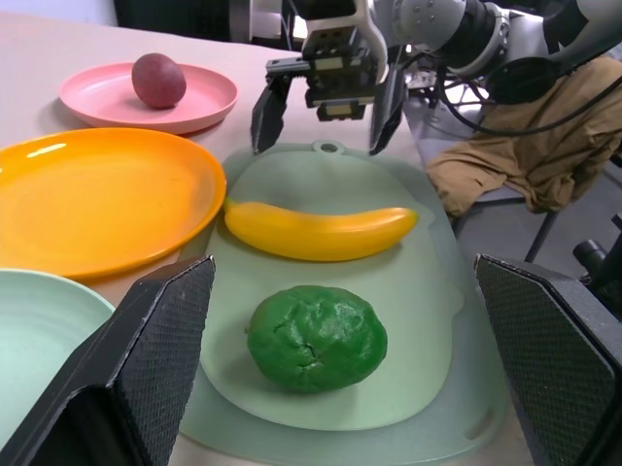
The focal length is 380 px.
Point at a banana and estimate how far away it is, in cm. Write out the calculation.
Position in the image: (282, 232)
Edges: (228, 228), (403, 236)
Size in the image = √((403 - 228)² + (236 - 228)²) = 175 px
Physical size ≈ 13.1 cm
Distance = focal length × physical size / size in the image = 380 × 13.1 / 175 = 28.4 cm
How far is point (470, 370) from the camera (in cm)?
21.5
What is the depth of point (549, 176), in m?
0.986
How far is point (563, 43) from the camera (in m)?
0.326
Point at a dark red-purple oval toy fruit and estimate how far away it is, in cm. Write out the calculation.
Position in the image: (158, 80)
Edges: (140, 98), (175, 63)
Size in the image = √((175 - 140)² + (98 - 63)²) = 49 px
Physical size ≈ 5.7 cm
Distance = focal length × physical size / size in the image = 380 × 5.7 / 49 = 44.2 cm
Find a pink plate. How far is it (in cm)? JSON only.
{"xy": [100, 94], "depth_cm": 45.6}
